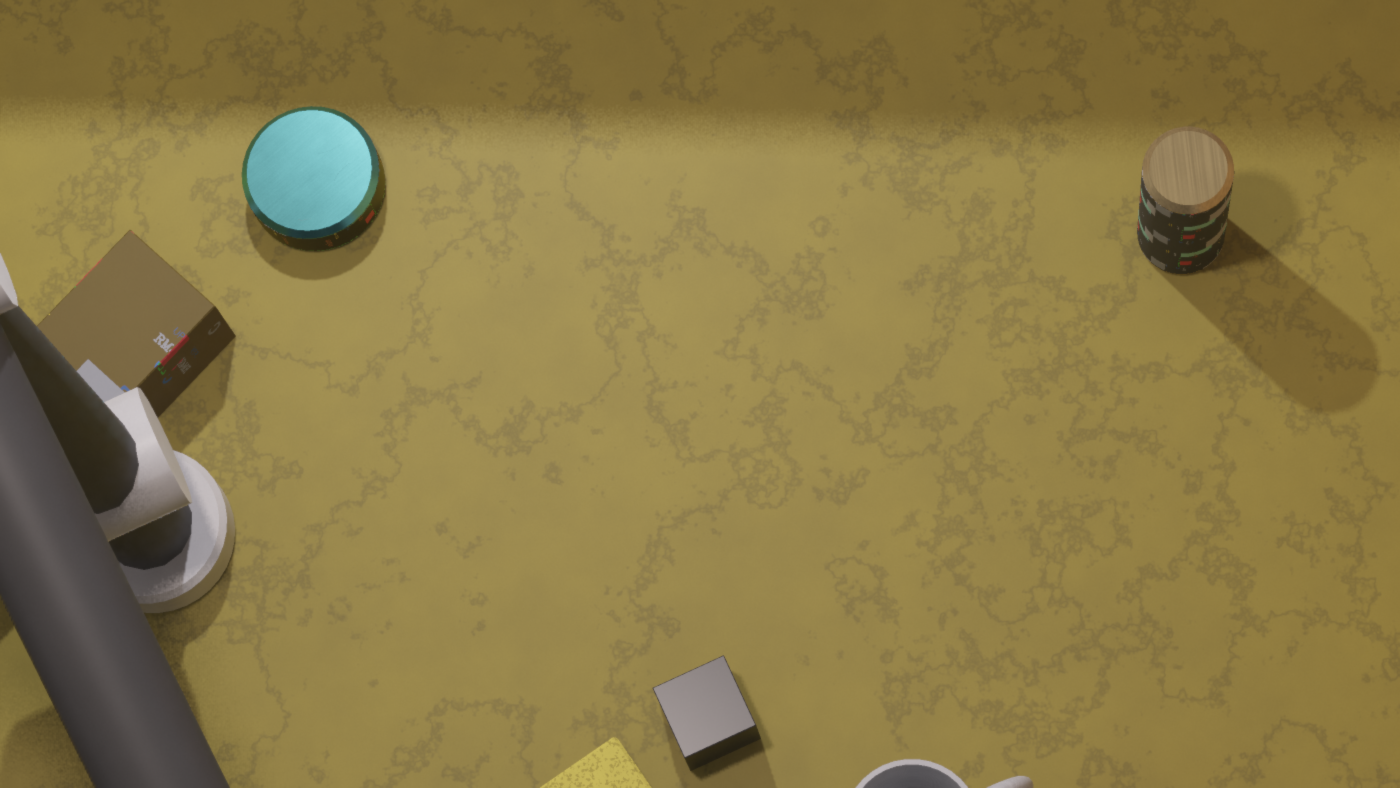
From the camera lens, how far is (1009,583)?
8.380 feet

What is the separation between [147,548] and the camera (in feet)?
8.25

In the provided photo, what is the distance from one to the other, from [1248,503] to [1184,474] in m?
0.04

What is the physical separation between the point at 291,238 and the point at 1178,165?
1.793ft

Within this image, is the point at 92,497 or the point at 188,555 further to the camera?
the point at 188,555

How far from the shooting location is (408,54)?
266.7 cm

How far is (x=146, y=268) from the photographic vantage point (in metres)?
2.57

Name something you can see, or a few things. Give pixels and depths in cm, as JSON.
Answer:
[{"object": "can", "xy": [1184, 199], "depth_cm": 246.6}]

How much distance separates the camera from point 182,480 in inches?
96.64

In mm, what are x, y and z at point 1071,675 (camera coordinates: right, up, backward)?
(220, -167, -2537)

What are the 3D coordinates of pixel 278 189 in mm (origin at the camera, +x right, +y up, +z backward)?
(-258, 125, -2614)

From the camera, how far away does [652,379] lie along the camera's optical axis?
2.60 metres

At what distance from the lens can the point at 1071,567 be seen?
255.4cm

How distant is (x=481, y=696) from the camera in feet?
8.40

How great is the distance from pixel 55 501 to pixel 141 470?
1.391 feet

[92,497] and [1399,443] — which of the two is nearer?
[92,497]

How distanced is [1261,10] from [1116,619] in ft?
1.29
